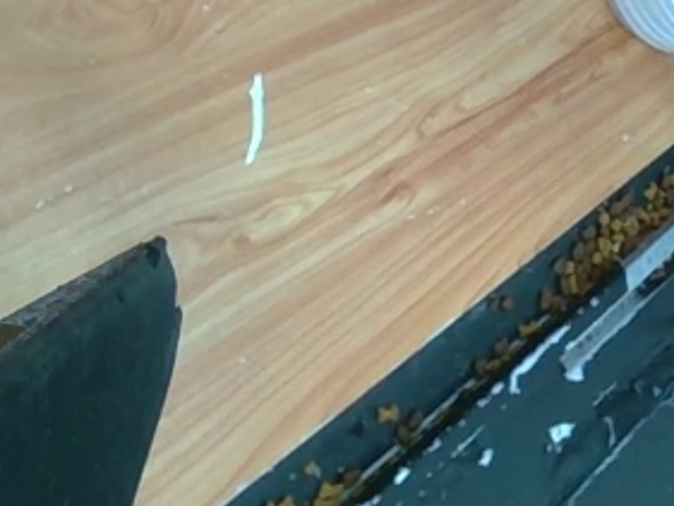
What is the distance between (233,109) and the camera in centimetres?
37.9

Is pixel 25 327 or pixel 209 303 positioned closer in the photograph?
pixel 25 327

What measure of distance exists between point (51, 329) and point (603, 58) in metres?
0.420

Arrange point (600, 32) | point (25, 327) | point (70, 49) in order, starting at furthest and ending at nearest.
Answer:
point (600, 32)
point (70, 49)
point (25, 327)

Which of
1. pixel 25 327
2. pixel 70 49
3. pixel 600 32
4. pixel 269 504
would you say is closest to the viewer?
pixel 25 327

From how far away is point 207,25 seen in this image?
375mm

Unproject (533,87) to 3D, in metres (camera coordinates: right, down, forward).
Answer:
(0.090, -0.075, 0.461)

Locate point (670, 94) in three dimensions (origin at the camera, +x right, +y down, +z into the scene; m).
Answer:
(0.172, -0.081, 0.515)

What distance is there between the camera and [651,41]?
1.613ft

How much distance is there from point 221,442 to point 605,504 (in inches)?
7.53

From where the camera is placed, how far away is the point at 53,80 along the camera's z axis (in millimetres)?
344

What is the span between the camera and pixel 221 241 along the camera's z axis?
1.222 ft

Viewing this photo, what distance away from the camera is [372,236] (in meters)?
0.408

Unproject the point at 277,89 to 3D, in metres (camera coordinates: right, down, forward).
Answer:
(-0.022, -0.061, 0.388)

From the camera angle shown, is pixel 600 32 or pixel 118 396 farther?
pixel 600 32

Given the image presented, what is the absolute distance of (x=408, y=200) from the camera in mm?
419

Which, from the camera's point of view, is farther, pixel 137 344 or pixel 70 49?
pixel 70 49

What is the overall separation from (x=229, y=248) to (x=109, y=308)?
248mm

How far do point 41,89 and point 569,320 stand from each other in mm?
249

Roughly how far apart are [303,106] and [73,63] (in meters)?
0.087

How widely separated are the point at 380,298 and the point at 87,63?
139mm

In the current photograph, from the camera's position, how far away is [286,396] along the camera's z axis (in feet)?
1.259

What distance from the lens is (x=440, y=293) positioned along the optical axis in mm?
423
